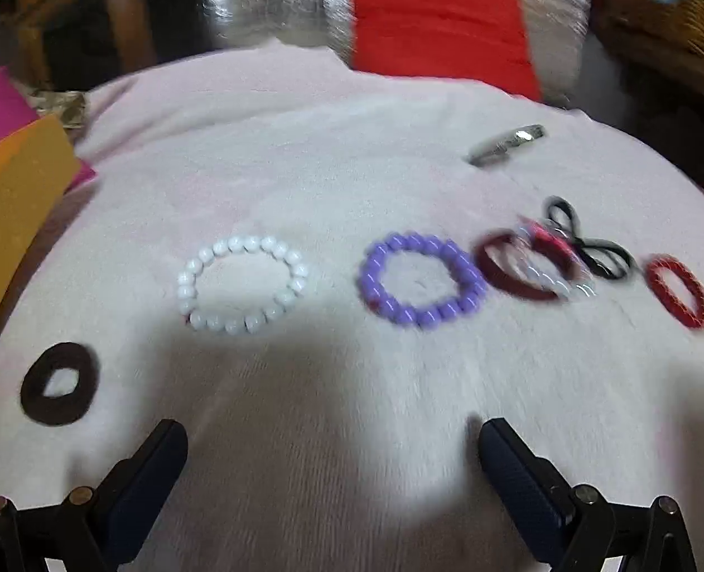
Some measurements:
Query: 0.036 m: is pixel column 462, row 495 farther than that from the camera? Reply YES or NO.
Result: YES
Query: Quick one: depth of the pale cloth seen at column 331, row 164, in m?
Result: 0.228 m
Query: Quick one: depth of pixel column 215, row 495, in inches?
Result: 3.3 in
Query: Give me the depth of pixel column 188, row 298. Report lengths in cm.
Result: 14.3 cm
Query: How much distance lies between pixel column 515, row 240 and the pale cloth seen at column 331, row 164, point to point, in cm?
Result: 13.1 cm
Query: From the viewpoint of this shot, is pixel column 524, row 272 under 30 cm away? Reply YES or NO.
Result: YES
